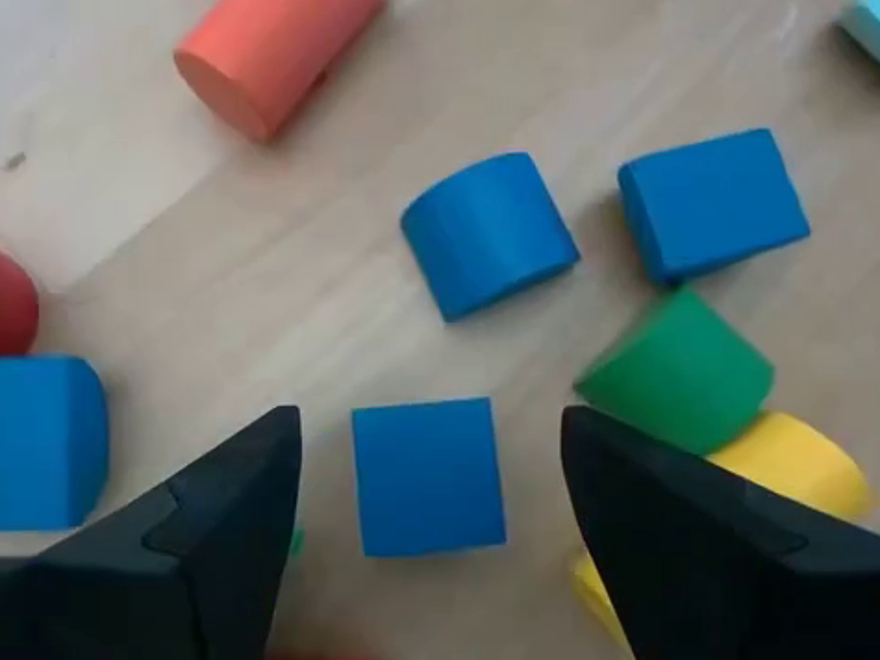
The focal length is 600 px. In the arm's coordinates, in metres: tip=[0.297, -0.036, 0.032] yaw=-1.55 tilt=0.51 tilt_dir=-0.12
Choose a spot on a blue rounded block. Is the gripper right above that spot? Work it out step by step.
Blue rounded block: pixel (491, 230)
Spot straight below the gripper: (412, 435)
Offset right in the picture ≈ 0.021 m
Offset up in the picture ≈ 0.048 m
Picture right, in the arm's axes = (cos(yaw), sin(yaw)) = (cos(-1.55), sin(-1.55)) = (0.021, -1.000)
Picture up, in the arm's axes = (-sin(yaw), cos(yaw)) = (1.000, 0.021)
Move = offset right × picture right + offset up × picture up = 0.021 × (0.021, -1.000) + 0.048 × (1.000, 0.021) = (0.048, -0.020) m
Target = tip + move = (0.297, -0.036) + (0.048, -0.020) = (0.345, -0.056) m
Distance to move = √(0.048² + (-0.020)²) = 0.052 m
Lined up (within 0.02 m)? 0.052 ≥ 0.02, so no
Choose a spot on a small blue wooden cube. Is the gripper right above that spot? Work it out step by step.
Small blue wooden cube: pixel (425, 475)
Spot straight below the gripper: (412, 435)
Offset right in the picture ≈ 0.003 m
Offset up in the picture ≈ -0.008 m
Picture right, in the arm's axes = (cos(yaw), sin(yaw)) = (cos(-1.55), sin(-1.55)) = (0.021, -1.000)
Picture up, in the arm's axes = (-sin(yaw), cos(yaw)) = (1.000, 0.021)
Move = offset right × picture right + offset up × picture up = 0.003 × (0.021, -1.000) + (-0.008) × (1.000, 0.021) = (-0.008, -0.003) m
Target = tip + move = (0.297, -0.036) + (-0.008, -0.003) = (0.289, -0.039) m
Distance to move = √((-0.008)² + (-0.003)²) = 0.009 m
Lined up (within 0.02 m)? 0.009 < 0.02, so yes
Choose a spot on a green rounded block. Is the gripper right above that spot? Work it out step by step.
Green rounded block: pixel (680, 368)
Spot straight below the gripper: (412, 435)
Offset right in the picture ≈ 0.064 m
Offset up in the picture ≈ 0.015 m
Picture right, in the arm's axes = (cos(yaw), sin(yaw)) = (cos(-1.55), sin(-1.55)) = (0.021, -1.000)
Picture up, in the arm's axes = (-sin(yaw), cos(yaw)) = (1.000, 0.021)
Move = offset right × picture right + offset up × picture up = 0.064 × (0.021, -1.000) + 0.015 × (1.000, 0.021) = (0.016, -0.064) m
Target = tip + move = (0.297, -0.036) + (0.016, -0.064) = (0.313, -0.100) m
Distance to move = √(0.016² + (-0.064)²) = 0.066 m
Lined up (within 0.02 m)? 0.066 ≥ 0.02, so no
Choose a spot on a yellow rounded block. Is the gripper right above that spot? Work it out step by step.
Yellow rounded block: pixel (784, 471)
Spot straight below the gripper: (412, 435)
Offset right in the picture ≈ 0.082 m
Offset up in the picture ≈ -0.009 m
Picture right, in the arm's axes = (cos(yaw), sin(yaw)) = (cos(-1.55), sin(-1.55)) = (0.021, -1.000)
Picture up, in the arm's axes = (-sin(yaw), cos(yaw)) = (1.000, 0.021)
Move = offset right × picture right + offset up × picture up = 0.082 × (0.021, -1.000) + (-0.009) × (1.000, 0.021) = (-0.007, -0.082) m
Target = tip + move = (0.297, -0.036) + (-0.007, -0.082) = (0.290, -0.118) m
Distance to move = √((-0.007)² + (-0.082)²) = 0.082 m
Lined up (within 0.02 m)? 0.082 ≥ 0.02, so no
